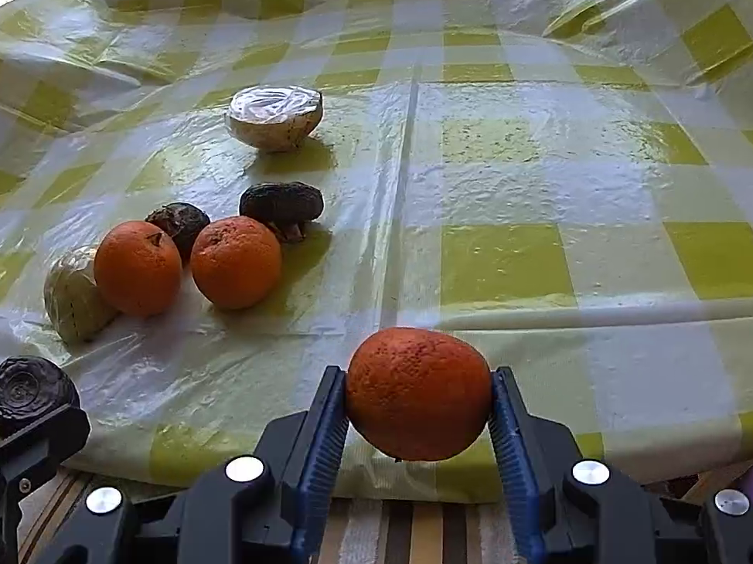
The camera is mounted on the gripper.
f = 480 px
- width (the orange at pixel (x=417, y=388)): 3 cm
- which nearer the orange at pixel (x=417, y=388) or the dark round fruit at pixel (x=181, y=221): the orange
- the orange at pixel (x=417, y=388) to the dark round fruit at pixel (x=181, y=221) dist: 18 cm
